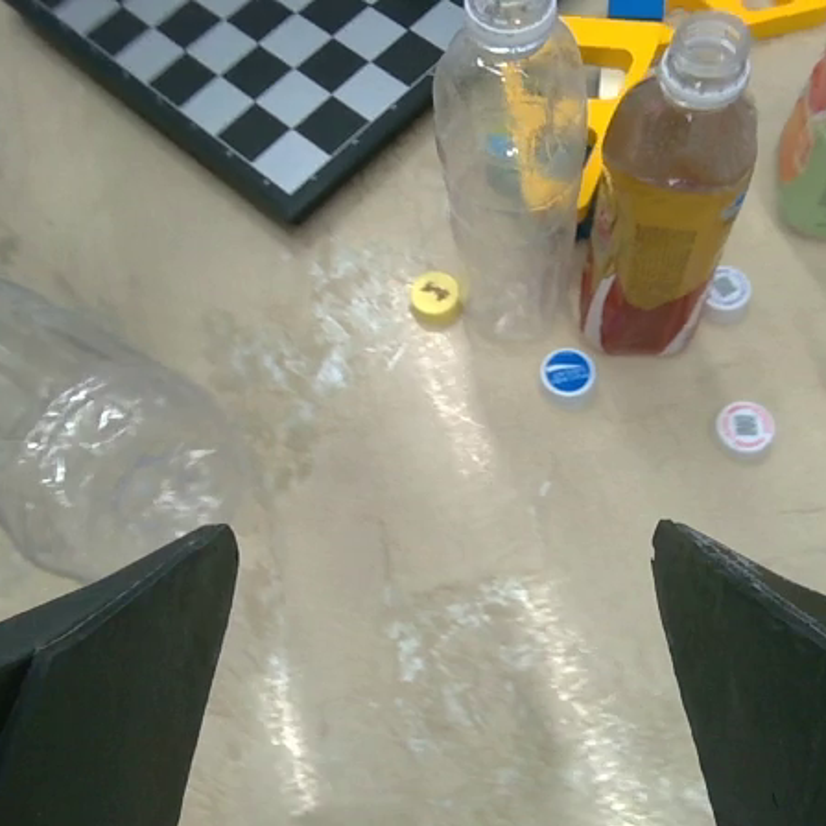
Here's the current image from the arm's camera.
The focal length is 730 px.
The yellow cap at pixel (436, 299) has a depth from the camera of 41.7 cm.
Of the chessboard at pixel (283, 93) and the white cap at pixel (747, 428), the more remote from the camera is the chessboard.
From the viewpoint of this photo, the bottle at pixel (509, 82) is 25.5 cm away.
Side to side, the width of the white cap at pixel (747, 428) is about 3.0 cm.
